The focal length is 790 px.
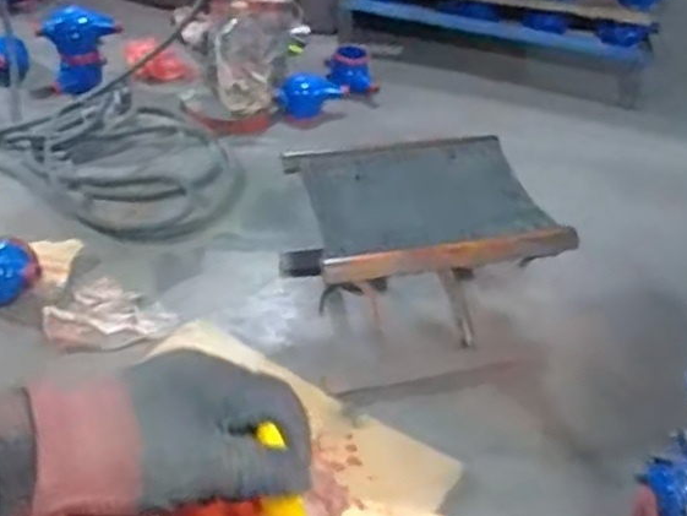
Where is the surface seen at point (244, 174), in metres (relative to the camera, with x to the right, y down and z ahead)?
(-0.174, -0.146, 1.392)

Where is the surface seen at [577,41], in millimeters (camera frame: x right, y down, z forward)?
(514, -476, 1741)

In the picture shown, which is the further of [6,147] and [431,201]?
[6,147]

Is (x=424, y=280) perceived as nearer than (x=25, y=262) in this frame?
No

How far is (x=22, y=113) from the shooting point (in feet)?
4.84

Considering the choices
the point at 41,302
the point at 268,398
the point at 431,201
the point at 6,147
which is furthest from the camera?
the point at 6,147

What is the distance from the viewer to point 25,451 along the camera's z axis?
328 mm

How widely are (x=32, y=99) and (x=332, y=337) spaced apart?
0.81 meters

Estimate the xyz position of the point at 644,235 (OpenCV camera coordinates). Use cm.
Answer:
(58.7, -4.3, 154.6)

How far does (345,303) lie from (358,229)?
21.8cm

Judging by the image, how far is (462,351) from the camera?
115.1 centimetres

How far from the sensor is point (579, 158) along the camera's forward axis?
5.479 ft

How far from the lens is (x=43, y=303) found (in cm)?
119.7

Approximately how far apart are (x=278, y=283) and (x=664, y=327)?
56.4 centimetres

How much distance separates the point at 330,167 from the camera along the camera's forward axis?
108.5cm

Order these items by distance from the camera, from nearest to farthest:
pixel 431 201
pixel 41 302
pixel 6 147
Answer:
pixel 431 201 < pixel 41 302 < pixel 6 147

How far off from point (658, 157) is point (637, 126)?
0.11 meters

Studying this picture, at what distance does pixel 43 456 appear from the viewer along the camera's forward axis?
333mm

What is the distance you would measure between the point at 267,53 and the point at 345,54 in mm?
197

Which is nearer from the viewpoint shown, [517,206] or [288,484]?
[288,484]

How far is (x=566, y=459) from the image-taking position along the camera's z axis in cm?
101.0

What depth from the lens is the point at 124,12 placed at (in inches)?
79.12

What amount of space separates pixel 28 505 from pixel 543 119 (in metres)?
1.57
